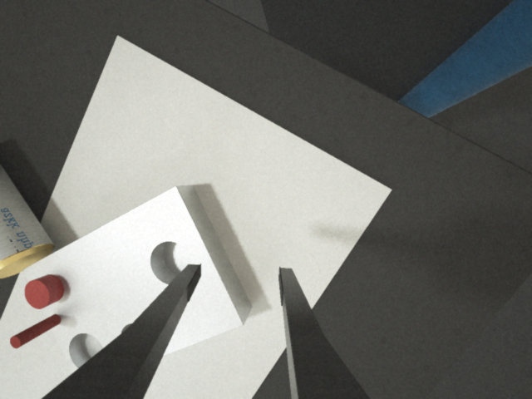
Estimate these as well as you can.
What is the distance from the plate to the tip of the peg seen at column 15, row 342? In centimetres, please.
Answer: 3 cm
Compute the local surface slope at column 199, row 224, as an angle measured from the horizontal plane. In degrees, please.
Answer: 89°
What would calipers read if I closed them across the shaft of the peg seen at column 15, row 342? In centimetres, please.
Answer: 1 cm
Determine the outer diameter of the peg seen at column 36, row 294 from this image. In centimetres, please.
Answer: 3 cm
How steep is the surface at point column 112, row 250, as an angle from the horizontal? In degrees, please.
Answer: 0°
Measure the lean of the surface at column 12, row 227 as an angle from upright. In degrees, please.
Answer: 21°
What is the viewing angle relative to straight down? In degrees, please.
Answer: 11°
